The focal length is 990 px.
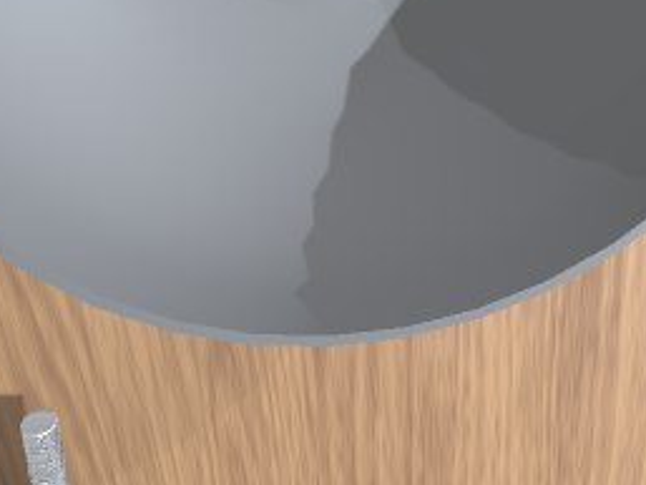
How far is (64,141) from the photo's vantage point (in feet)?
0.695

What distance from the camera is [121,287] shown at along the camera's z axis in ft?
0.681

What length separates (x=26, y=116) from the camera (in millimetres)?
206

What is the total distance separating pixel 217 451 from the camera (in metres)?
0.313

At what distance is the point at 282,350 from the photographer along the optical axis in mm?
294

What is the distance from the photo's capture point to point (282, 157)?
236 millimetres

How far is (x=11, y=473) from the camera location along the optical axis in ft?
0.992
